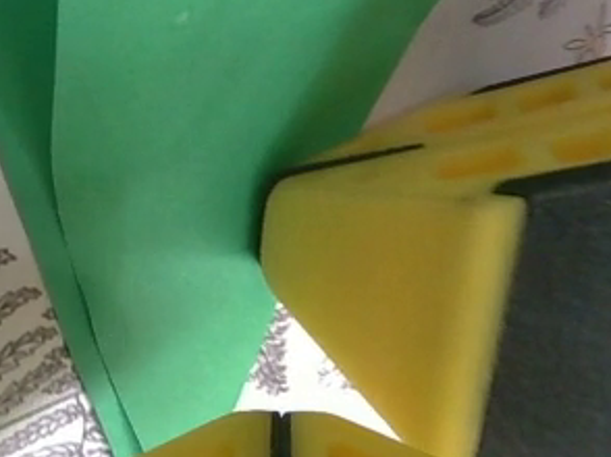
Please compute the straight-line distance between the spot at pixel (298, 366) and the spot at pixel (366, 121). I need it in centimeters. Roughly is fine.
Looks like 4cm.
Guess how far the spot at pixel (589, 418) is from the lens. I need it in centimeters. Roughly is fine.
9cm from the camera.
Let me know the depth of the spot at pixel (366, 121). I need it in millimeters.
It's roughly 121mm from the lens.
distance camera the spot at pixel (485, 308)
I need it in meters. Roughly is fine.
It's about 0.09m away.
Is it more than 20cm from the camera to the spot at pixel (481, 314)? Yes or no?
No.
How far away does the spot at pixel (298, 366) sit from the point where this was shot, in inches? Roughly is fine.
Close to 5in.
